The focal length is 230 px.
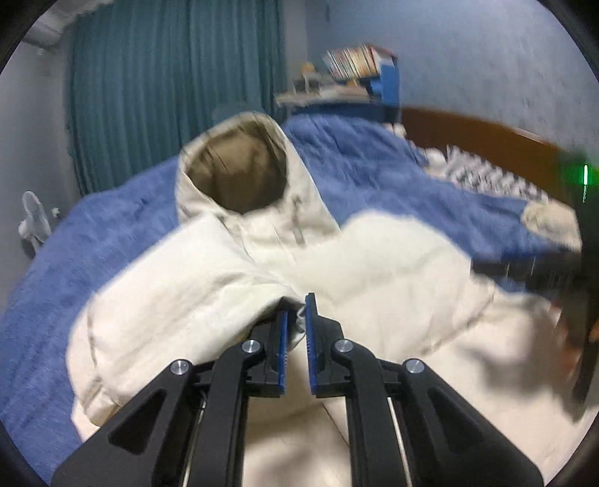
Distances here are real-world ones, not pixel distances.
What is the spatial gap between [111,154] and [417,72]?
2.73 metres

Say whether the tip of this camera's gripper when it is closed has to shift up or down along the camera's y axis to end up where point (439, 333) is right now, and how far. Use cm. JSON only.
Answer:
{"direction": "down", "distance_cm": 6.4}

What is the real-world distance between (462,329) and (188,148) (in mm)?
533

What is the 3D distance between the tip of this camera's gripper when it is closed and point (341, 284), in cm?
14.0

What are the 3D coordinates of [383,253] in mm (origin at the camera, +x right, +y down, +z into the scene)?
(118, 11, 304)

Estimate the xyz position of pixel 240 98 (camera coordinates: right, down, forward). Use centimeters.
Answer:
(-58.3, -146.5, 193.2)

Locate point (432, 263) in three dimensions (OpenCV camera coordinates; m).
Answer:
(0.188, 0.026, 0.283)

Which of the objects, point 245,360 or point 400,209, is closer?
point 245,360

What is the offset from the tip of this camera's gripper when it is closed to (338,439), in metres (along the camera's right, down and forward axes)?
(0.033, 0.123, 0.005)

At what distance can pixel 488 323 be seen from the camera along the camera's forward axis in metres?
0.21

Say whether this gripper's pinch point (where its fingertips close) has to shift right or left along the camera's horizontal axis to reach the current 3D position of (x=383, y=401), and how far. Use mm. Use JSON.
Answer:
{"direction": "right", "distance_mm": 22}

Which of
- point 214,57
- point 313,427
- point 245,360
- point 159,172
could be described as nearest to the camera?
point 245,360

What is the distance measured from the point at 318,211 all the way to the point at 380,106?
1442mm

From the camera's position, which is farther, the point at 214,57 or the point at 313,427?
the point at 214,57

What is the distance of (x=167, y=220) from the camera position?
50.2 cm

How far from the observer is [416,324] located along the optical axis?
0.21 m

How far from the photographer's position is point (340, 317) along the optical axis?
0.23 meters

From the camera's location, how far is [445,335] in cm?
20.8

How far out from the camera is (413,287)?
249 mm

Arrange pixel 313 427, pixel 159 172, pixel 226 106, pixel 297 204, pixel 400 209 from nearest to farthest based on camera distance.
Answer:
pixel 313 427 < pixel 297 204 < pixel 400 209 < pixel 159 172 < pixel 226 106

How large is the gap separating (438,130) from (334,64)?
101.5 centimetres

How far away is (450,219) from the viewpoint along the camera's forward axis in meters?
0.47

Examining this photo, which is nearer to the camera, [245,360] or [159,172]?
[245,360]

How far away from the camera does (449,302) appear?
0.751 ft

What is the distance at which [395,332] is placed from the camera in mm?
203

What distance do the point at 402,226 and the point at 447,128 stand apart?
3.817ft

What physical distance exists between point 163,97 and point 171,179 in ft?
5.67
